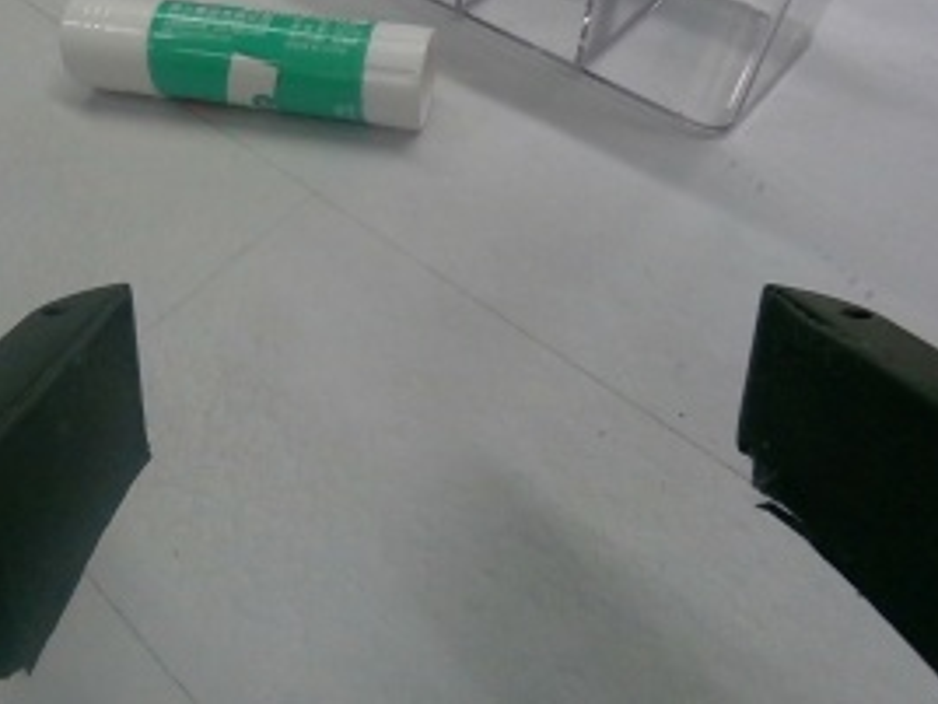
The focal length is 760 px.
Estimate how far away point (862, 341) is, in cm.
7.9
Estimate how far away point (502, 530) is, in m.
0.139
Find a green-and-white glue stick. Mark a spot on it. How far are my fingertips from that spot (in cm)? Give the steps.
Where the fingertips would meet: at (433, 327), depth ≈ 11.2 cm
Green-and-white glue stick: at (288, 64), depth ≈ 18.6 cm
Ahead = object depth - fingertip depth = 18.6 - 11.2 = 7.4 cm
Right of the fingertips ≈ -2.9 cm
Down from the fingertips ≈ -6.0 cm
Straight-line distance = √(ahead² + right² + down²) = √(7.4² + (-2.9)² + (-6.0)²) = 10.0 cm
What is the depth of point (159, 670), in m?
0.128
